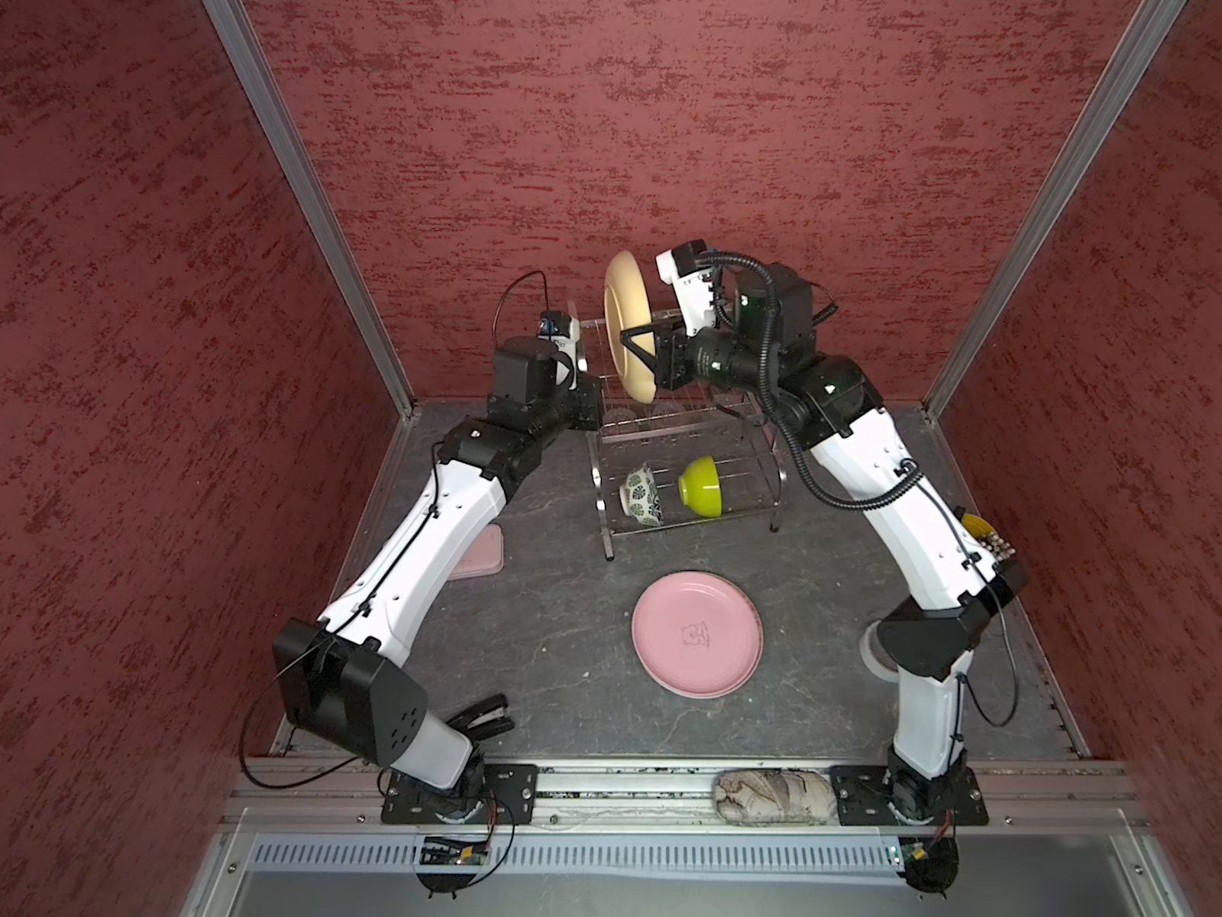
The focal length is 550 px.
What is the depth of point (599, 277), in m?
1.01
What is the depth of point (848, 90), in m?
0.78
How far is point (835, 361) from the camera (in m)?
0.52
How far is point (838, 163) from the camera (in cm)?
85.9
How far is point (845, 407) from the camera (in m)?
0.50
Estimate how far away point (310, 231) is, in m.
0.92
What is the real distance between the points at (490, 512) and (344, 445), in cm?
64.8
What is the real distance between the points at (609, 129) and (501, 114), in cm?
15.7
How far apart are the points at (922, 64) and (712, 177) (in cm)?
31.4
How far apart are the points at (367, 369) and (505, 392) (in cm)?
70.8
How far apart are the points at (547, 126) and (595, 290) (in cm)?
28.7
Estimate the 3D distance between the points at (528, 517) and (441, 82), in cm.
69.9
